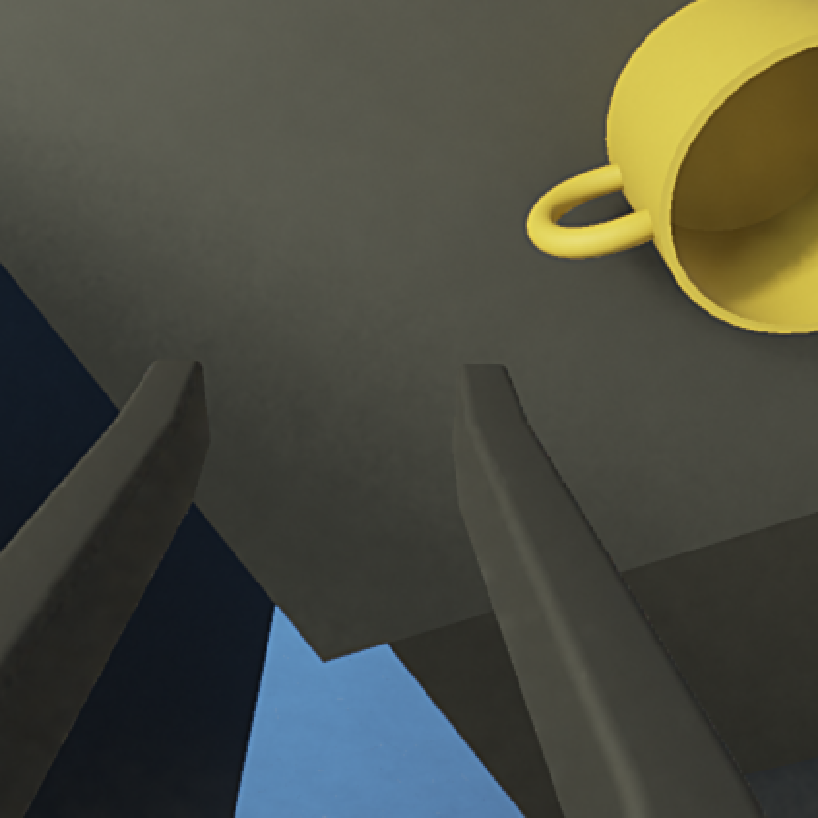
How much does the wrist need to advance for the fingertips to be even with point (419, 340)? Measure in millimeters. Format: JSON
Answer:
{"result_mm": 175}
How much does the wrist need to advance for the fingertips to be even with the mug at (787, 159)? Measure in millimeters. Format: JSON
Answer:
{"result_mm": 167}
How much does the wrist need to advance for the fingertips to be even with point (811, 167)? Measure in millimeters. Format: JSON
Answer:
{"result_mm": 166}
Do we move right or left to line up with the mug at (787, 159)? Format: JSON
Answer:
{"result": "right"}
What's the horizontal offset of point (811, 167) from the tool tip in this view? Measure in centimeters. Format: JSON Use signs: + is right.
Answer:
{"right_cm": 17.1}
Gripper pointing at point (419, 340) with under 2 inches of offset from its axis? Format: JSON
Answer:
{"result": false}
